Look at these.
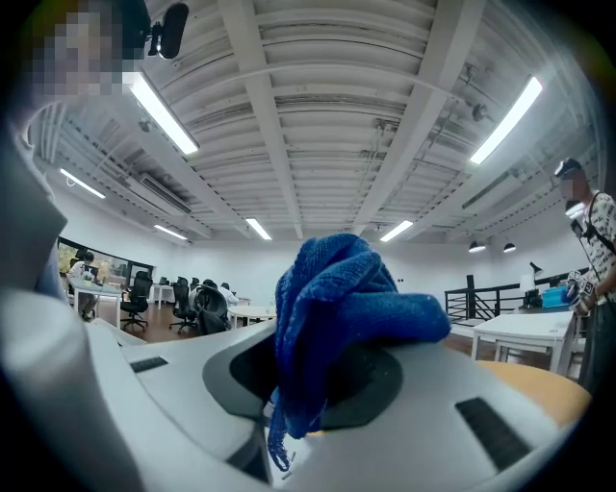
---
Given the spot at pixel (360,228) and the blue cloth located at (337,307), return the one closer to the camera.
The blue cloth located at (337,307).
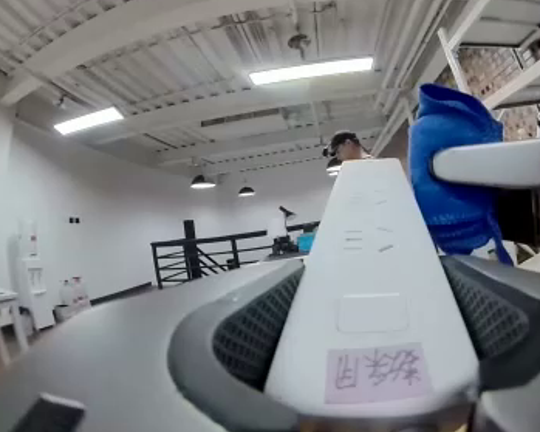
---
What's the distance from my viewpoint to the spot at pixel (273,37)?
6.5 feet.
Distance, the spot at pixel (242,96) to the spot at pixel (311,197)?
7.7 feet.
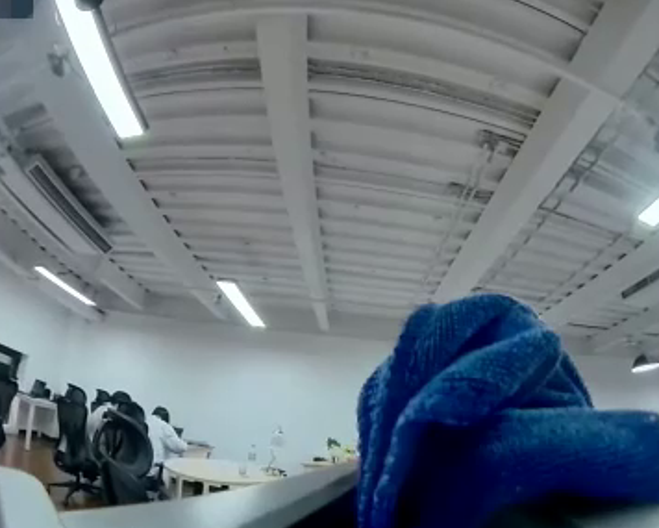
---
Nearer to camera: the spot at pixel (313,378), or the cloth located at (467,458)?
The cloth located at (467,458).
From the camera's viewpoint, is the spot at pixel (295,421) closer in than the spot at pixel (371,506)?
No.
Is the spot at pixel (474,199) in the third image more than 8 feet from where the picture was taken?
No.
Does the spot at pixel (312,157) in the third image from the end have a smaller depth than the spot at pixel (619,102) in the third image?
No.
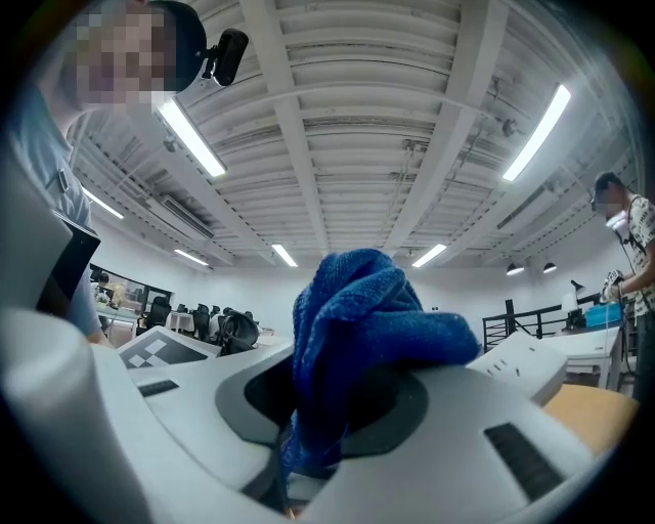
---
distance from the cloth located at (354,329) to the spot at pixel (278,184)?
7.9 feet.
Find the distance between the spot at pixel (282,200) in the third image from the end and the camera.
15.5 feet.
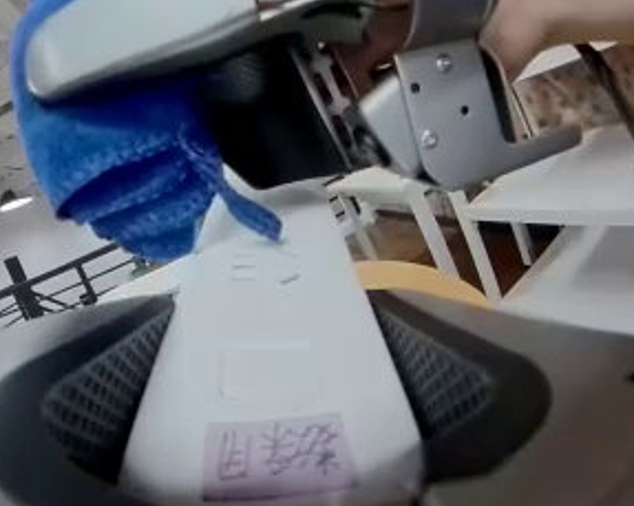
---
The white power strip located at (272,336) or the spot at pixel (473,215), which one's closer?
The white power strip located at (272,336).
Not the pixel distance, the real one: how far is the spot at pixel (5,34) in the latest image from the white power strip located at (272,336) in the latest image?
10.2 feet.
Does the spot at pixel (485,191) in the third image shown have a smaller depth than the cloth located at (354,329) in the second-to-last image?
No.
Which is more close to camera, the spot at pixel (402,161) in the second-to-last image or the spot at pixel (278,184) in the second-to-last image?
The spot at pixel (402,161) in the second-to-last image.
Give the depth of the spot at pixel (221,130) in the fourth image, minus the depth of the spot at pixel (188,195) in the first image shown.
-4.2 feet.
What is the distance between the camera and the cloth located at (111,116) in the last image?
0.3 feet.
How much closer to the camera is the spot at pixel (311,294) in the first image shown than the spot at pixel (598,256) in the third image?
6.3 feet.
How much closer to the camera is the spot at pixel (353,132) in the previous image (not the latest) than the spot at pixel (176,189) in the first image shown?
3.2 feet.
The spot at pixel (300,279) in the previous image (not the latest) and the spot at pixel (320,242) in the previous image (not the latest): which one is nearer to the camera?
The spot at pixel (320,242) in the previous image (not the latest).
